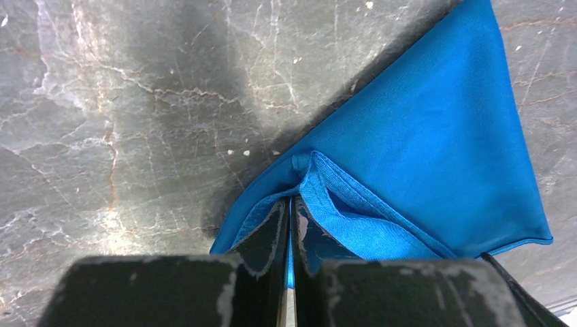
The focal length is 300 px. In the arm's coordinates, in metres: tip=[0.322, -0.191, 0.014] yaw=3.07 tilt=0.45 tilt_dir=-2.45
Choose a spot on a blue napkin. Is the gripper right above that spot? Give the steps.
Blue napkin: pixel (407, 172)
Going straight down, the gripper lands at: (286, 194)
Offset right in the picture ≈ 0.074 m
Offset up in the picture ≈ -0.002 m
Picture right, in the arm's axes = (cos(yaw), sin(yaw)) = (cos(3.07), sin(3.07)) = (-0.997, 0.072)
Picture up, in the arm's axes = (-sin(yaw), cos(yaw)) = (-0.072, -0.997)
Move = offset right × picture right + offset up × picture up = 0.074 × (-0.997, 0.072) + (-0.002) × (-0.072, -0.997) = (-0.074, 0.007) m
New position = tip + move = (0.322, -0.191) + (-0.074, 0.007) = (0.248, -0.184) m
Length of the move = √((-0.074)² + 0.007²) = 0.074 m
Lined up (within 0.02 m)? 0.074 ≥ 0.02, so no
